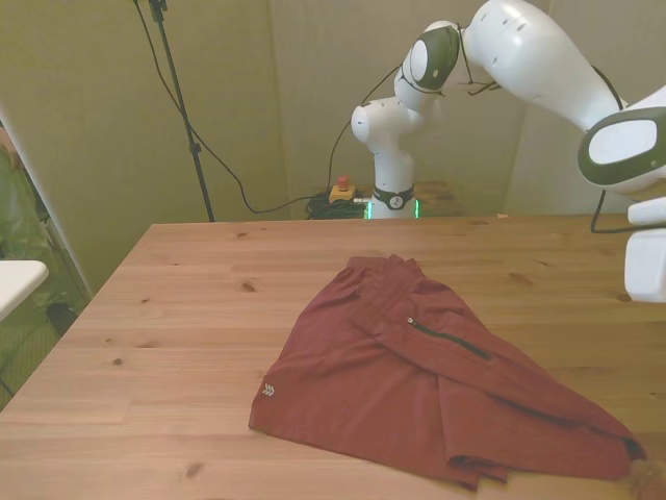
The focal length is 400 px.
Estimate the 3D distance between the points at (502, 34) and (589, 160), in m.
0.251
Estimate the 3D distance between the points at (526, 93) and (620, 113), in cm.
17.5
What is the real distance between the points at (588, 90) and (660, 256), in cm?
33.0
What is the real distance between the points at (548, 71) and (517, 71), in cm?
4.1
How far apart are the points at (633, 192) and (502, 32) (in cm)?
29.9
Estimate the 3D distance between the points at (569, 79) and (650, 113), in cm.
18.6
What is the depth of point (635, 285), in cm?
39.4
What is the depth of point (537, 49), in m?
0.570
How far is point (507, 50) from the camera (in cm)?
59.3
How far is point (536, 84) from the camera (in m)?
0.595
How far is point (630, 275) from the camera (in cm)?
40.1
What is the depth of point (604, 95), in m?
0.583
